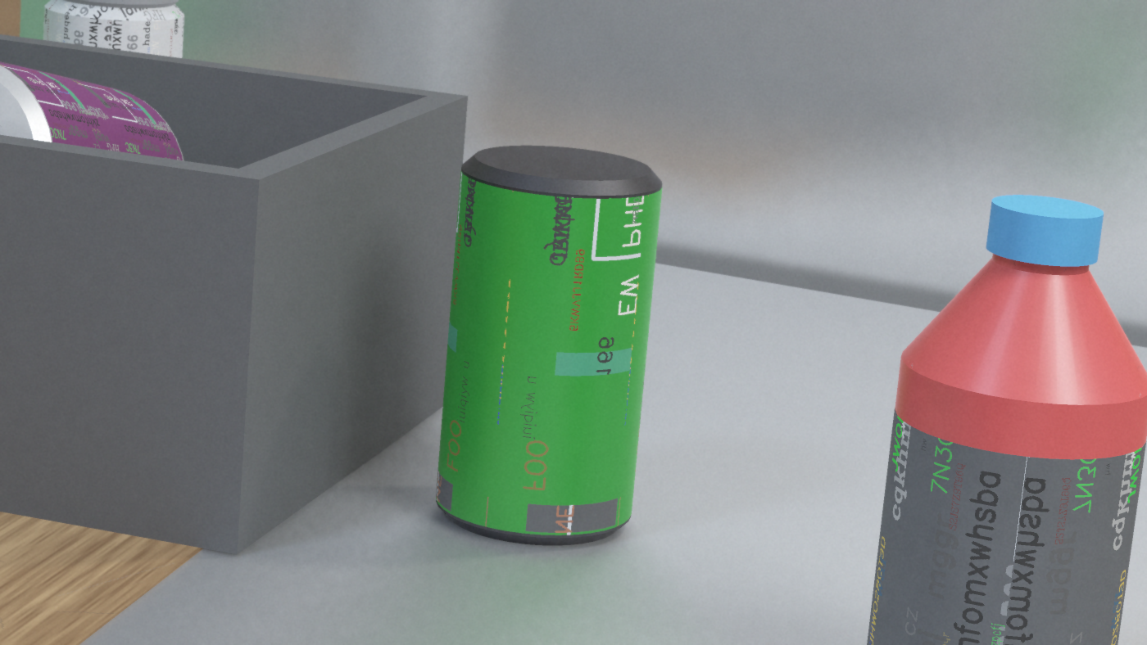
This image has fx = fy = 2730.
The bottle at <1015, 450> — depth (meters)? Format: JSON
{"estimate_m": 0.72}

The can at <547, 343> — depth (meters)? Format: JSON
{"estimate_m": 0.87}

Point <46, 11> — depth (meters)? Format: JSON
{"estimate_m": 1.25}

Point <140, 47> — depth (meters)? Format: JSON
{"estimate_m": 1.23}

